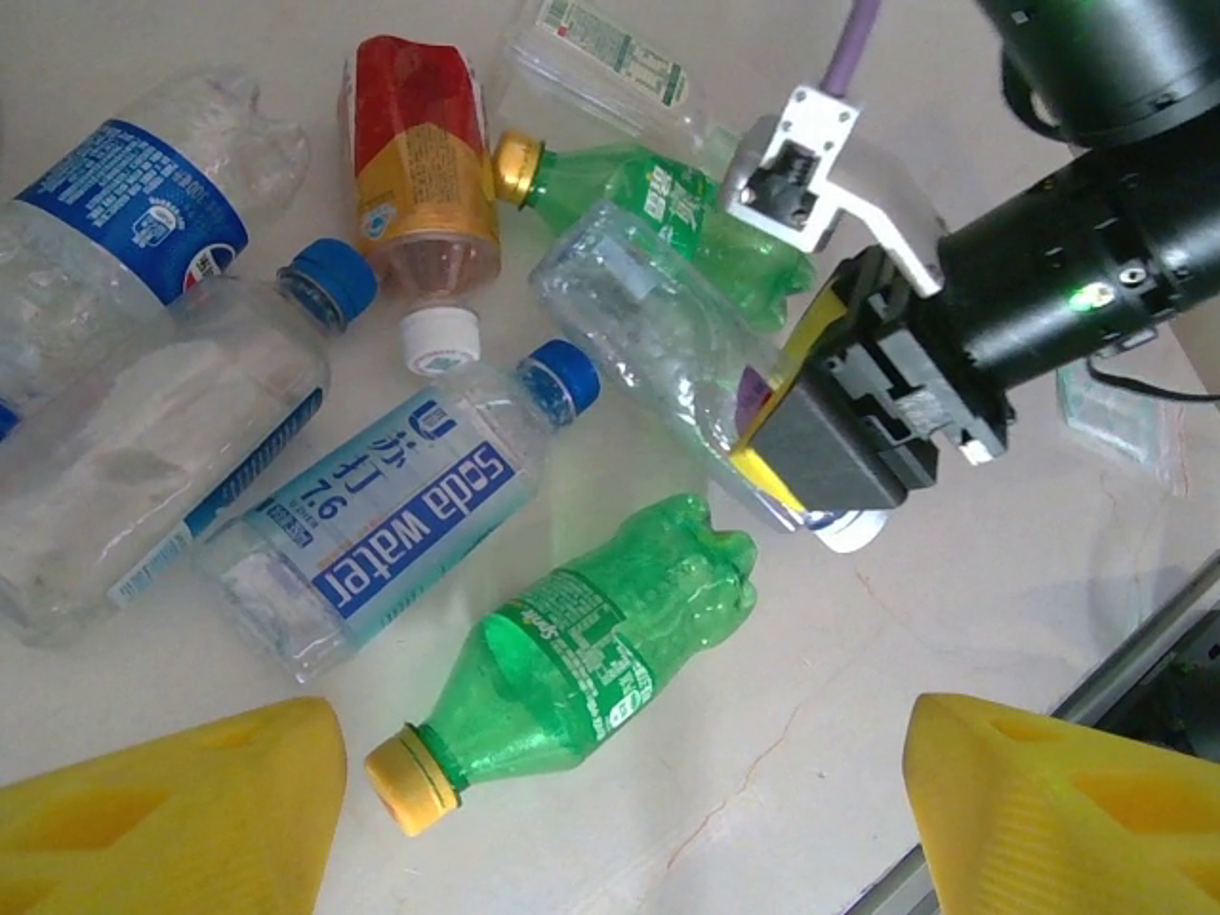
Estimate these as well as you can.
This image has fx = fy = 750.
### For a person standing opposite the camera and facing it, which side of the green labelled bottle at (744, 262) is the orange-brown bottle at (416, 128) on from their point of view, left or right?
right

### If this photo were flipped top-to-bottom, which side of the cap at (408, 780) would the green labelled bottle at (744, 262) be on: right or left?
right

### Suppose a life-size photo of the cap at (408, 780) is scaled to the real-world size of the small green bottle at (574, 656). Does it get enlarged?
yes

### Were the two exactly the same model, which would appear bigger in this gripper's view, the cap at (408, 780) or the green labelled bottle at (744, 262)?
the cap

### Moving sideways, through which edge could the orange-brown bottle at (416, 128) leave the frame after the shorter trip: right or left?
left

### Would a negative result for the width of the cap at (408, 780) minus the width of the small green bottle at (574, 656) indicate a calculation mistake?
no

